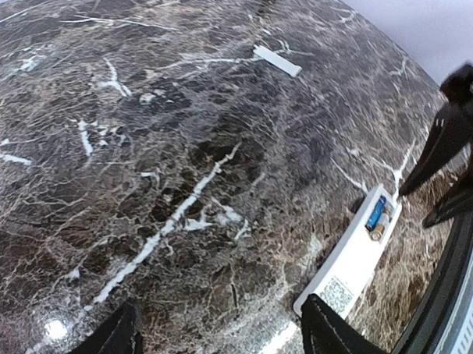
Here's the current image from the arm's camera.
lateral delta fingertips to the blue battery seen at column 378, row 209
Answer in a sentence. In the left-right direction, the blue battery seen at column 378, row 209 is displaced from the claw by 14.3cm to the right.
What is the forward (approach-axis) distance from the jaw tips to the blue battery seen at column 378, row 209? Answer in a sentence. Only counting the approach direction, the blue battery seen at column 378, row 209 is forward of the fingertip plane by 11.7cm.
